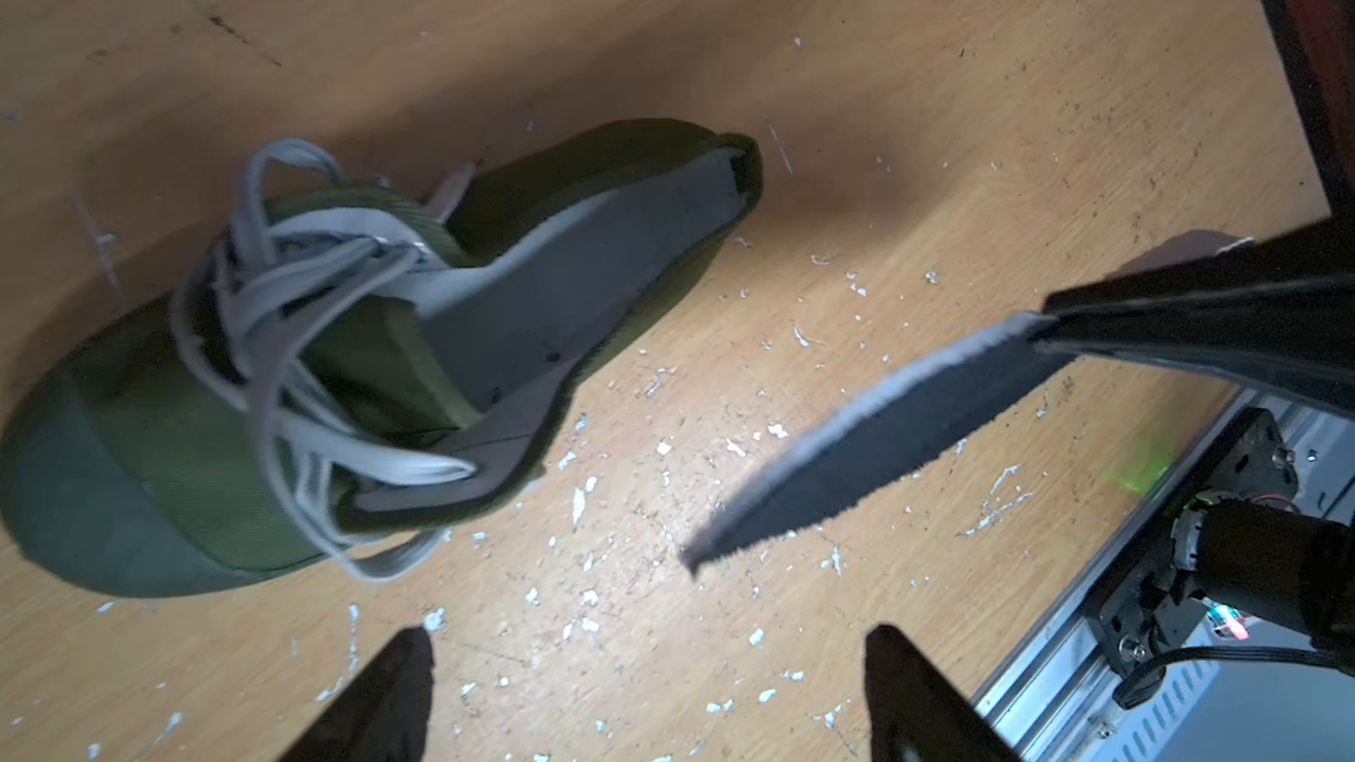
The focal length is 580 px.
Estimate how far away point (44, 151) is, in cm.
20.0
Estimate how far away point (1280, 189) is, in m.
0.427
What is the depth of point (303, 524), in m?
0.152
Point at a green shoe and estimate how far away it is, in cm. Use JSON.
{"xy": [322, 404], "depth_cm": 15.5}
